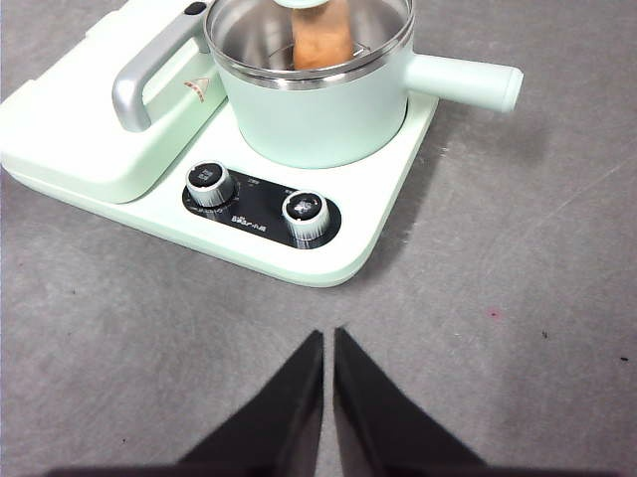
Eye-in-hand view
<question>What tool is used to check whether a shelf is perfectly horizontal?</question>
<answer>A spirit level</answer>
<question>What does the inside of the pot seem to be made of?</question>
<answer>It seems to be made of shiny metal.</answer>
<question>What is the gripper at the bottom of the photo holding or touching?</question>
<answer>The gripper doesn't appear to be holding or touching anything.</answer>
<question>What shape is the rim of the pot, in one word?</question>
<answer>Round</answer>
<question>Calculate the distance from the spot at (320, 41) to the spot at pixel (379, 364). Give it in millimetres. A rough figure will do. Write numbers in words.</question>
<answer>two hundred forty-four millimetres</answer>
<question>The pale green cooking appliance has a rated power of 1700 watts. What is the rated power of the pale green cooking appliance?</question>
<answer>1700 watts</answer>
<question>Depth to the spot at pixel (96, 173), please. Give it in millimetres. A rough figure will do. Write numbers in words.</question>
<answer>three hundred forty-five millimetres</answer>
